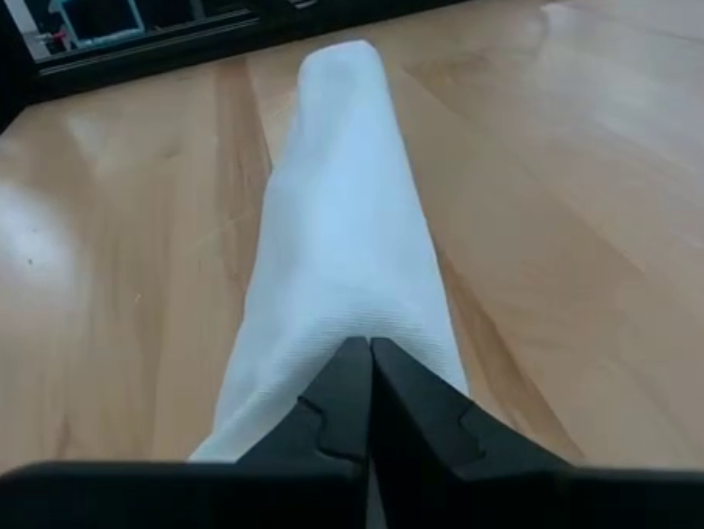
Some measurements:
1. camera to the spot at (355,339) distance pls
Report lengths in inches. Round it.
4 inches
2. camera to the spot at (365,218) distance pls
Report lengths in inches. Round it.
6 inches
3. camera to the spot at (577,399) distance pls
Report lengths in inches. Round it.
4 inches
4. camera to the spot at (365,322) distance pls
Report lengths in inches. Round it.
4 inches
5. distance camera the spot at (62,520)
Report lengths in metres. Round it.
0.03 metres
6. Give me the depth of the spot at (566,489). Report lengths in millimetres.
37 millimetres
